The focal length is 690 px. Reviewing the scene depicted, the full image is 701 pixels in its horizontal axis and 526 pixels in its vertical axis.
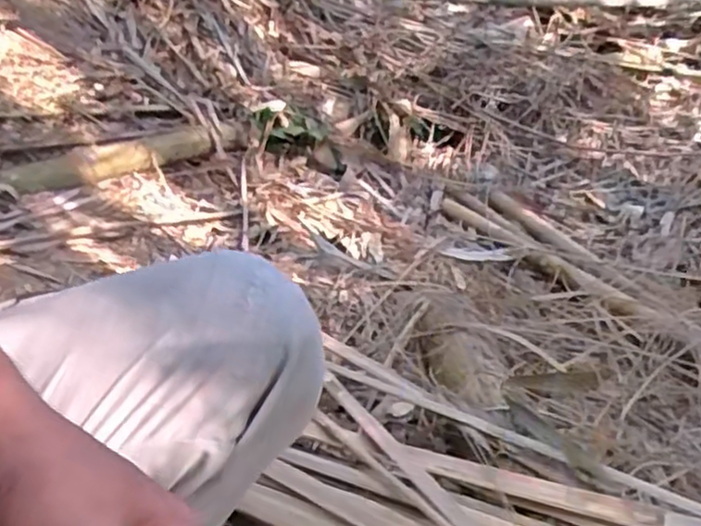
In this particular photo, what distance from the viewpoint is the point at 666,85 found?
251.6cm

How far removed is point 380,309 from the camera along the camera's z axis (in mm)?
1288

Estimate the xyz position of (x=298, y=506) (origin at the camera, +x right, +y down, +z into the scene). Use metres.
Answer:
(-0.056, 0.264, 0.773)

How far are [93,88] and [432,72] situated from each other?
98.4 centimetres

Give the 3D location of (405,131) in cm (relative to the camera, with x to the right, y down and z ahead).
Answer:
(14.8, -35.8, 186.2)

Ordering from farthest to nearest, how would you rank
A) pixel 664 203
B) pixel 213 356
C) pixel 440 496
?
1. pixel 664 203
2. pixel 440 496
3. pixel 213 356

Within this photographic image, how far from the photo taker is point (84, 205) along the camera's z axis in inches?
51.07

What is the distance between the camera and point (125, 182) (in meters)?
1.39

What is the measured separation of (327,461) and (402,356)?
28.3 centimetres

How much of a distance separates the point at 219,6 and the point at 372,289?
919mm

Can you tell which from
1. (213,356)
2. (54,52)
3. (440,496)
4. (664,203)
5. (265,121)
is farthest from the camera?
(664,203)

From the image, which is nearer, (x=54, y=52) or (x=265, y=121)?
(x=54, y=52)

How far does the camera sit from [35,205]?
123.5 cm

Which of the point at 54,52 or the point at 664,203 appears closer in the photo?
the point at 54,52

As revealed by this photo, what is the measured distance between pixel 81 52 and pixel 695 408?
137.4 centimetres

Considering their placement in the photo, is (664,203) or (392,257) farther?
(664,203)

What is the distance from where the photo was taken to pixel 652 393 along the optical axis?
1.09 meters

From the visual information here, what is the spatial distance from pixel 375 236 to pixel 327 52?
0.68 metres

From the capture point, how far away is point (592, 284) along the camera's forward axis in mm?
1306

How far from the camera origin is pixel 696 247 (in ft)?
5.49

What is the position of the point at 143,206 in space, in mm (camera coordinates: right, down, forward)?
(-408, -113, 1368)

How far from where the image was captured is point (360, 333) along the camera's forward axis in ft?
3.99

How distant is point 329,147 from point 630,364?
33.30 inches
